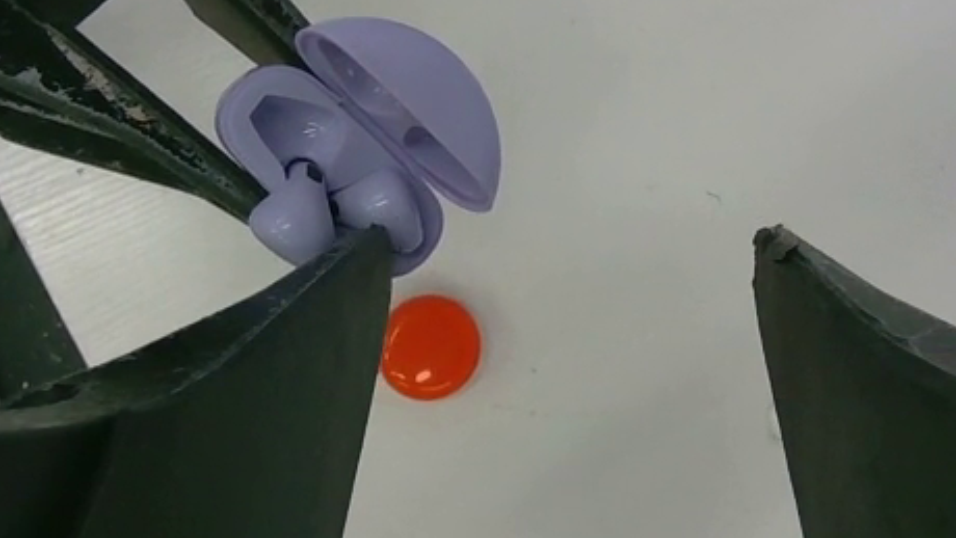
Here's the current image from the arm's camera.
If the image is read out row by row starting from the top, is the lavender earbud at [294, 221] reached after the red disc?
No.
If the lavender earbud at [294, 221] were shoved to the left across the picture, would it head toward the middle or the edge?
The edge.
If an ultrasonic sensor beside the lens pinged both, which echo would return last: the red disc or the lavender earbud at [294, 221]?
The red disc.
